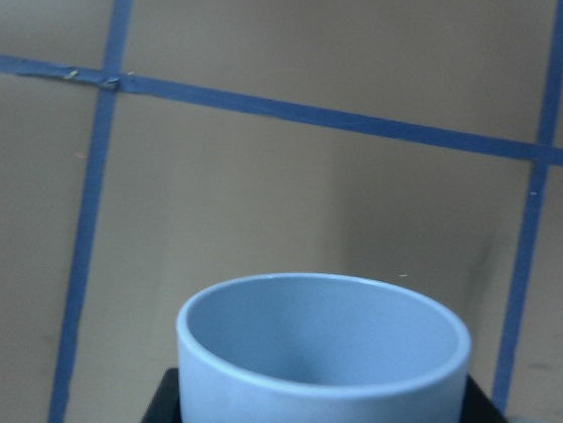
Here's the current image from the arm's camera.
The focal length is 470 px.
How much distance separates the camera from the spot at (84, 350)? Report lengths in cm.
Approximately 25.6 cm.

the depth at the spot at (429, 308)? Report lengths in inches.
Depth: 8.0 in.

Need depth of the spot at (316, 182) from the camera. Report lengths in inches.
Roughly 10.1 in.

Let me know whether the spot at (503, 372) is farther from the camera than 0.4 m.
No.

